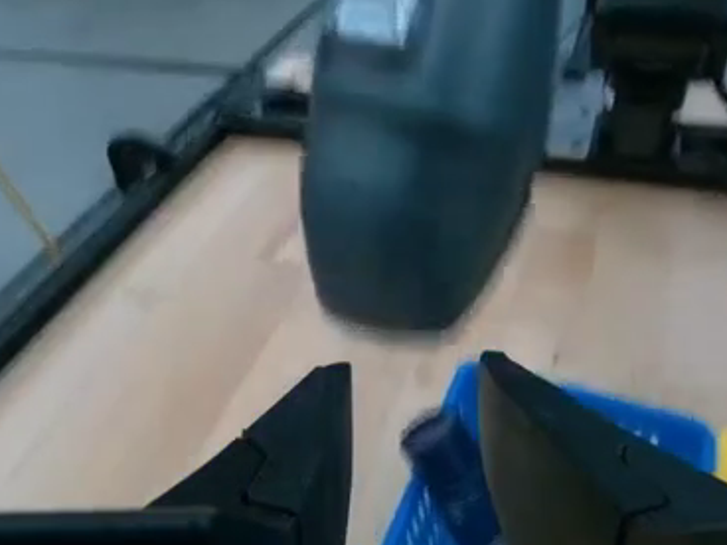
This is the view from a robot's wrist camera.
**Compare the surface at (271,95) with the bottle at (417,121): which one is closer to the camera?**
the bottle at (417,121)

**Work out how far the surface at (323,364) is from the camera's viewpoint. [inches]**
~15.5 inches

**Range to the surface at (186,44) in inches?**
~117.1 inches

